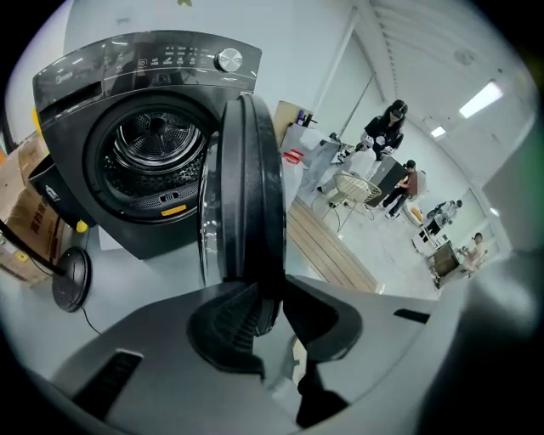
Find the depth of the point at column 163, row 145. Report lengths in cm. A rough figure will do.
=> 55 cm.
Distance from camera to the point at column 325, row 234: does it exceed 90 cm? Reply YES or NO.
=> YES.
Which of these two is further from the camera: the point at column 173, row 270, the point at column 178, row 156?
=> The point at column 178, row 156.
Estimate depth: the point at column 179, row 262. Report lengths in cm. A rough figure will do.
=> 56 cm.
How big is the depth gap between the point at column 314, row 113 and the point at column 305, row 227 (cm)? A rough figure will do.
=> 22 cm.
Say how far the point at column 325, row 234 is from the point at column 305, row 227. Report lengths in cm. A rough figure will do.
=> 23 cm.
What is the direct line distance between the point at column 173, row 270 and the point at column 163, row 145 (cm)? A rough figure will do.
=> 69 cm.
